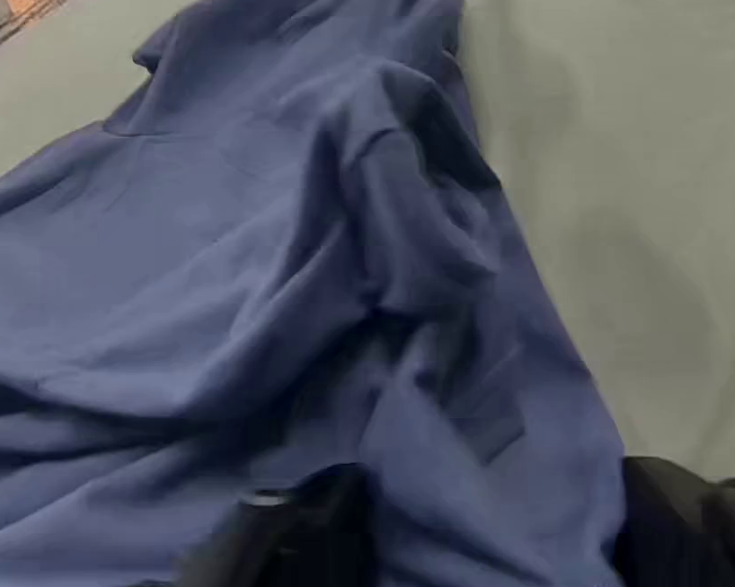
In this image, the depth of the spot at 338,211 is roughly 137 millimetres.
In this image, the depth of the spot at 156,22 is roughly 395 millimetres.
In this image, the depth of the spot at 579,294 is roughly 122 millimetres.
